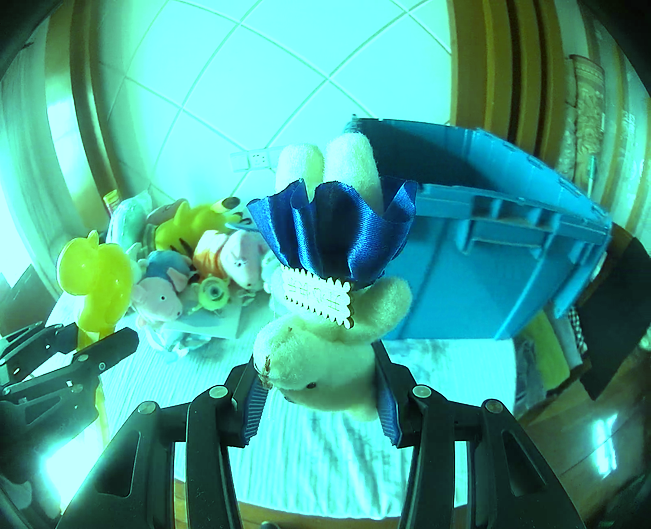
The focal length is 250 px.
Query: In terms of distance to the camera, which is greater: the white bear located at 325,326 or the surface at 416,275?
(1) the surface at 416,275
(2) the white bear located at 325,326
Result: 1
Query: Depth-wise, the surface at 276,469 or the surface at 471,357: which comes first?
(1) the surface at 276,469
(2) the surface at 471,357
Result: 1
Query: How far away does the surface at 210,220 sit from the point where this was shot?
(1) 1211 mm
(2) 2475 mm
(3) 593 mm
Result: 3
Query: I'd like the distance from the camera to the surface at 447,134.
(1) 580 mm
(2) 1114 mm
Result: 1
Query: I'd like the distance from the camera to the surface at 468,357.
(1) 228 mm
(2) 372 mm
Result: 2
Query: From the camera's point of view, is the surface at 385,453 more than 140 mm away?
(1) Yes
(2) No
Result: 1
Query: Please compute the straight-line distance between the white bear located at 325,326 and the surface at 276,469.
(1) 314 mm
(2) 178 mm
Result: 1
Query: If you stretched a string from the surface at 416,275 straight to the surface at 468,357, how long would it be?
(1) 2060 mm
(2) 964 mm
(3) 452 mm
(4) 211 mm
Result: 4
